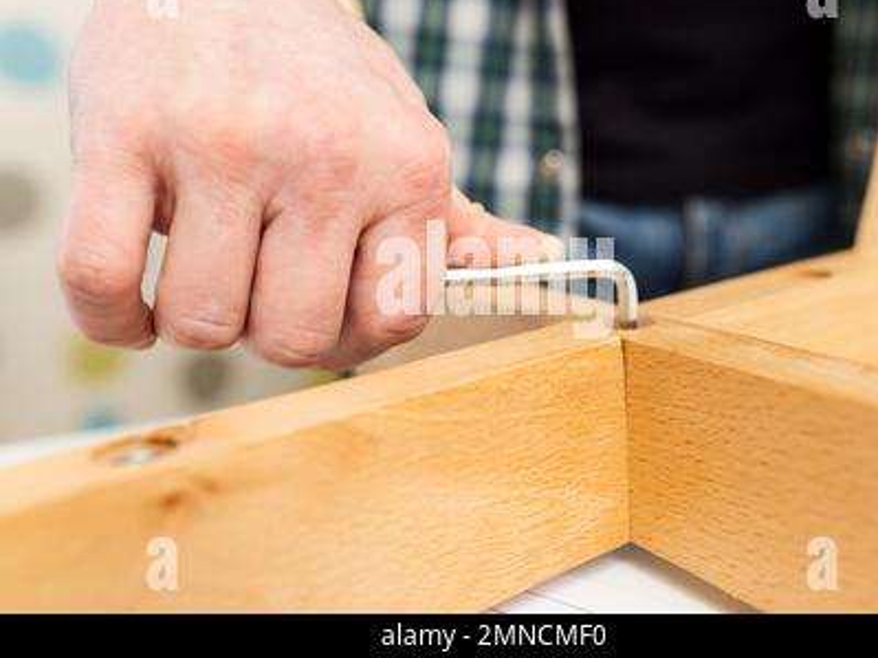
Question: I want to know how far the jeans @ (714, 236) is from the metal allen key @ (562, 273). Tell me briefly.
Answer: Somewhere around 29 centimetres.

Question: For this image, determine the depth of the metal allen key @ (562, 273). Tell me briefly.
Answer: Estimated at 34 centimetres.

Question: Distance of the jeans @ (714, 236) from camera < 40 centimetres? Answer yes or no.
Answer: no

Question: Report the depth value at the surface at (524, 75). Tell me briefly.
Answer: 62 centimetres, roughly.

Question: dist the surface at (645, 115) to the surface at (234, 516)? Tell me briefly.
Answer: Close to 37 centimetres.

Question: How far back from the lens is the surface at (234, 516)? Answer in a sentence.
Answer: It's roughly 29 centimetres from the lens.

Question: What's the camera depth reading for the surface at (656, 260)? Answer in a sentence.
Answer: That's 62 centimetres.

